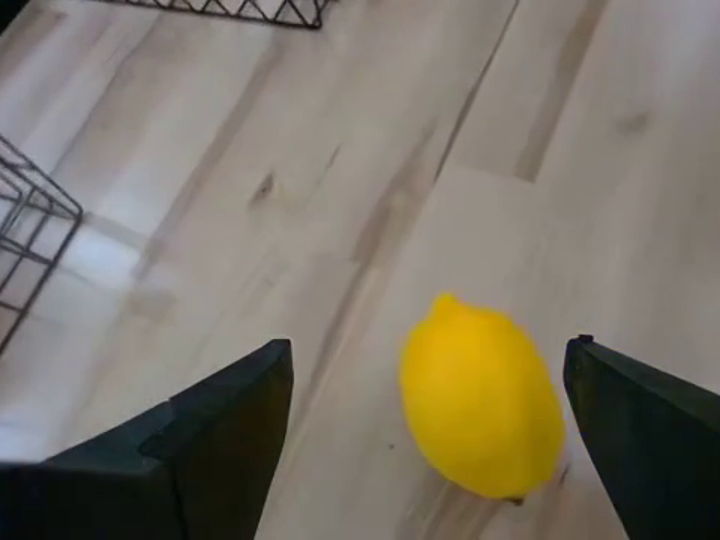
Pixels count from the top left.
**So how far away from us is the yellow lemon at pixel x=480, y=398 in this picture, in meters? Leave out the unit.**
0.15

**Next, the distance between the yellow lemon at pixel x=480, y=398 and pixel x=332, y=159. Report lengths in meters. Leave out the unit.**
0.15

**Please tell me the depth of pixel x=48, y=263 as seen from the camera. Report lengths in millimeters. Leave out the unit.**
274

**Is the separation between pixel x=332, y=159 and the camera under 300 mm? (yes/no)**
yes

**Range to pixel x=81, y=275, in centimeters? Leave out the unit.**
27

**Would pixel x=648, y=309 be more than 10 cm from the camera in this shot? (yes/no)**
yes

